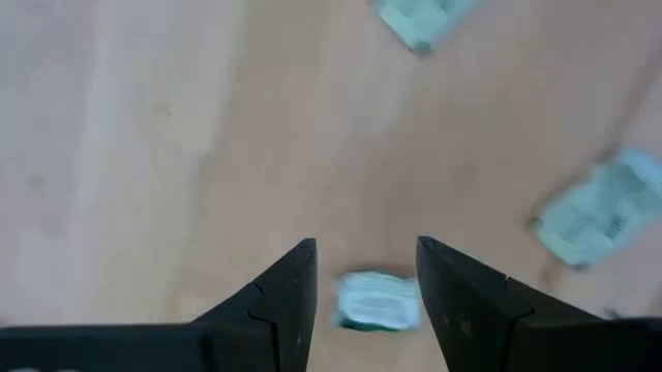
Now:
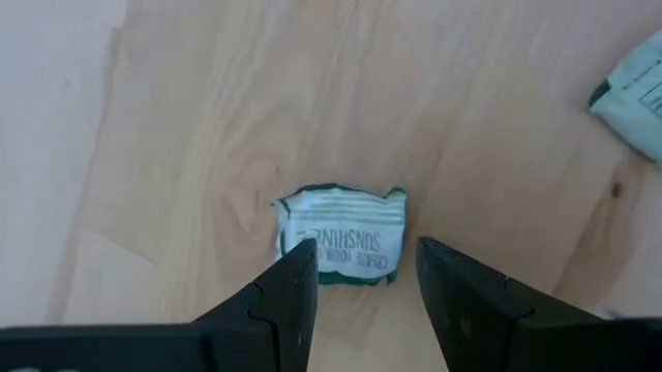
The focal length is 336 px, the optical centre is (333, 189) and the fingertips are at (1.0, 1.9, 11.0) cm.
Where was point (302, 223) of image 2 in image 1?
[352, 296]
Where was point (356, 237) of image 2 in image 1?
[387, 303]
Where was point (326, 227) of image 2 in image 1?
[368, 296]
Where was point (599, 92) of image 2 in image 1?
[536, 224]
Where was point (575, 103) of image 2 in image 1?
[517, 222]
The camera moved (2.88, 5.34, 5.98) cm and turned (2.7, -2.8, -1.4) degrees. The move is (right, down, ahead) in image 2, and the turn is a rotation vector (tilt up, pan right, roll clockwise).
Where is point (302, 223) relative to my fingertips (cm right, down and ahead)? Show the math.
Same point in image 1: (352, 296)
Lens distortion: small
With the camera's turn undone = (352, 296) rotated by (-2.7, 2.8, 1.4) degrees = (366, 315)
Parallax in y = 315 - 223 = 92 px
Pixels from centre = 315 - 189 = 126 px
Depth = (focal length · move down - pixels from centre · move ahead) / parallax = (336 · 5.34 - 126 · 5.98) / 92 = (1794.24 - 753.48) / 92 = 1040.76 / 92 = 11.3 cm
Right of the camera = (x - centre x) · depth / focal length = (302 - 333) · 11.3 / 336 = -1.0 cm
Down from the camera = (y - centre y) · depth / focal length = (223 - 189) · 11.3 / 336 = 1.1 cm
Offset = (right, down, depth) - fingertips = (-1.0, 1.1, 11.3) - (1.0, 1.9, 11.0) = (-2.0, -0.8, 0.3) cm
Between the fingers? maybe
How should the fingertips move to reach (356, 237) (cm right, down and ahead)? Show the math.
Same point in image 1: (387, 303)
Lens distortion: small
With the camera's turn undone = (387, 303) rotated by (-2.7, 2.8, 1.4) degrees = (402, 324)
Parallax in y = 324 - 237 = 87 px
Pixels from centre = 324 - 189 = 135 px
Depth = (focal length · move down - pixels from centre · move ahead) / parallax = (336 · 5.34 - 135 · 5.98) / 87 = (1794.24 - 807.3) / 87 = 986.94 / 87 = 11.3 cm
Right of the camera = (x - centre x) · depth / focal length = (356 - 333) · 11.3 / 336 = 0.8 cm
Down from the camera = (y - centre y) · depth / focal length = (237 - 189) · 11.3 / 336 = 1.6 cm
Offset = (right, down, depth) - fingertips = (0.8, 1.6, 11.3) - (1.0, 1.9, 11.0) = (-0.2, -0.3, 0.3) cm
Between the fingers? yes
